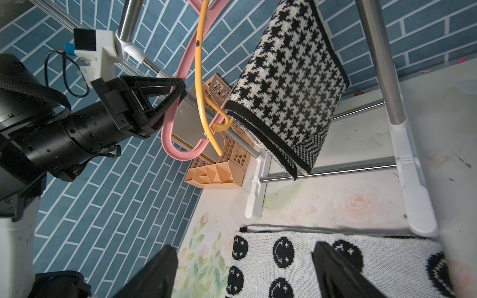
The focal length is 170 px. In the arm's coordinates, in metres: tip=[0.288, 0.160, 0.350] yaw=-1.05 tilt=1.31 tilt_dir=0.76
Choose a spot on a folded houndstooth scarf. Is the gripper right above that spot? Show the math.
Folded houndstooth scarf: at (288, 77)
Spot straight below the gripper: below the image
Error right in the image ≈ 0.045 m
Error up in the image ≈ 0.274 m
Image right, in the arm's axes = (cos(yaw), sin(yaw)) = (cos(-1.05), sin(-1.05)) = (0.498, -0.867)
Image up, in the arm's axes = (-sin(yaw), cos(yaw)) = (0.867, 0.498)
Move = error right * image right + error up * image up = 0.045 * (0.498, -0.867) + 0.274 * (0.867, 0.498) = (0.260, 0.097) m
Goal = tip + move = (0.288, 0.160) + (0.260, 0.097) = (0.548, 0.257) m
Distance to move = sqrt(0.260^2 + 0.097^2) = 0.278 m
Lined up (within 0.02 m)? 0.278 >= 0.02, so no
